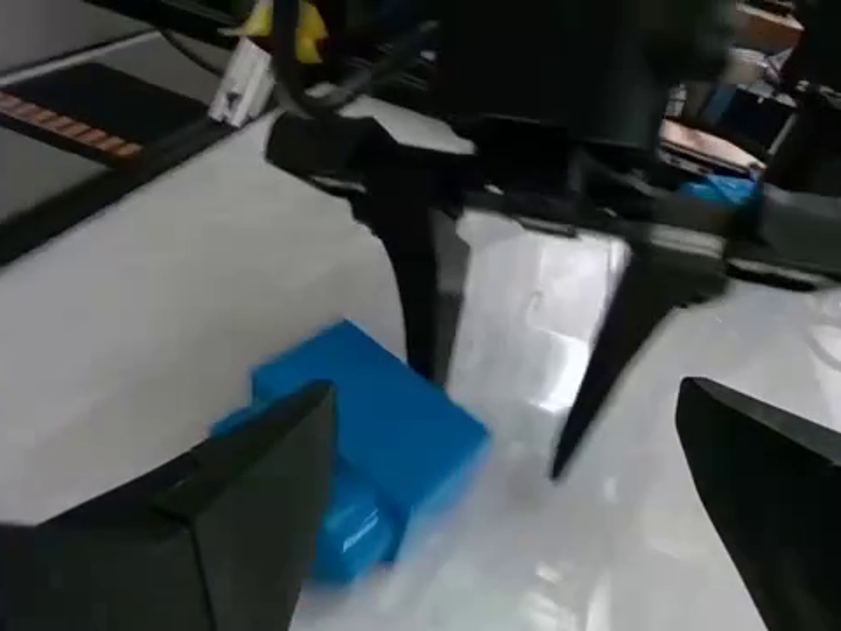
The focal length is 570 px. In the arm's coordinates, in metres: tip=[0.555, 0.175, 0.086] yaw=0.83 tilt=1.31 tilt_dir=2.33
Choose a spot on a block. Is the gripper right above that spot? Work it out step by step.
Block: at (361, 437)
Going straight down, the gripper lands at: (425, 612)
Offset right in the image ≈ -0.026 m
Offset up in the image ≈ 0.024 m
Image right, in the arm's axes = (cos(yaw), sin(yaw)) = (cos(0.83), sin(0.83)) = (0.675, 0.738)
Image up, in the arm's axes = (-sin(yaw), cos(yaw)) = (-0.738, 0.675)
Move = offset right × image right + offset up × image up = -0.026 × (0.675, 0.738) + 0.024 × (-0.738, 0.675) = (-0.035, -0.003) m
Goal = tip + move = (0.555, 0.175) + (-0.035, -0.003) = (0.520, 0.172) m
Length of the move = √((-0.035)² + (-0.003)²) = 0.035 m
Lined up (within 0.02 m)? 0.035 ≥ 0.02, so no
